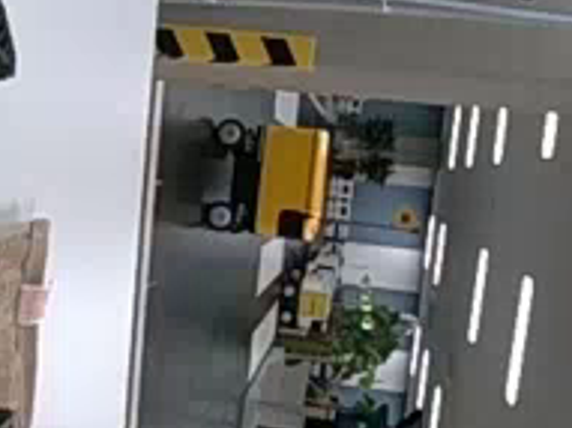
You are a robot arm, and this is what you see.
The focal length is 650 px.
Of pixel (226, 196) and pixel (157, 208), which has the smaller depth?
Pixel (157, 208).
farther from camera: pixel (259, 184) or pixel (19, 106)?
Pixel (259, 184).
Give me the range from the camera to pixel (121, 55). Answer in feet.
1.8 feet.
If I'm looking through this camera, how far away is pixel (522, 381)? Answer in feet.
20.7 feet.
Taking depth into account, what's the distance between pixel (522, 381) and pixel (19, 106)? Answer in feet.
21.7 feet.
